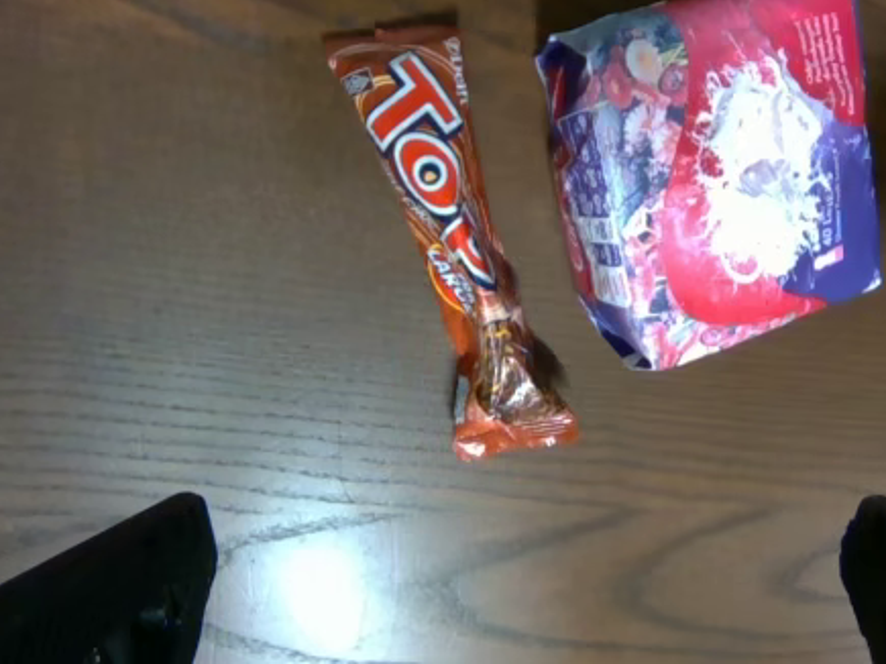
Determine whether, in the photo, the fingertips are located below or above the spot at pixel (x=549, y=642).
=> Above
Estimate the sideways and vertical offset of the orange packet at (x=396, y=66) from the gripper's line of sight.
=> 4.6 cm left and 4.3 cm up
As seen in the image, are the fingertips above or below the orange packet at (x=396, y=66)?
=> Below
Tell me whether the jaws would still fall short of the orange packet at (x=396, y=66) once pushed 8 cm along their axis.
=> Yes
